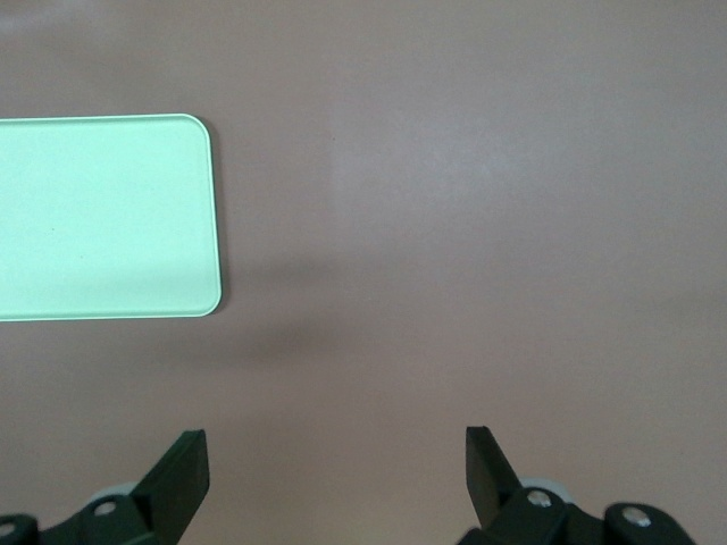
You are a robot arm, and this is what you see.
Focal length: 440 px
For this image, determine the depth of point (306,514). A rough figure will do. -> 65 cm, roughly.
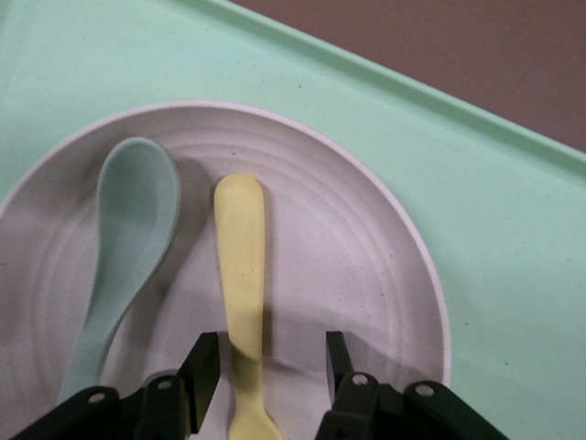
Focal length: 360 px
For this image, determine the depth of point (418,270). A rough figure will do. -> 14 cm, roughly.
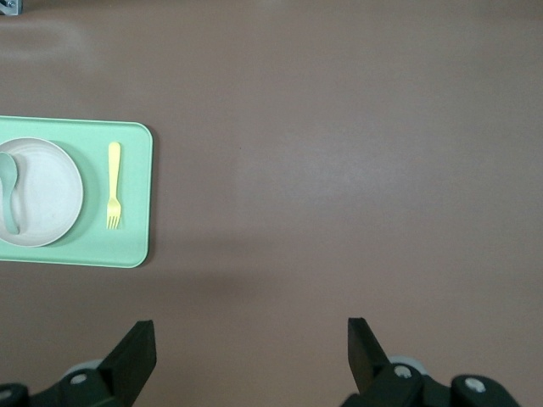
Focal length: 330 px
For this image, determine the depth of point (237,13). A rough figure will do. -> 59 cm, roughly.
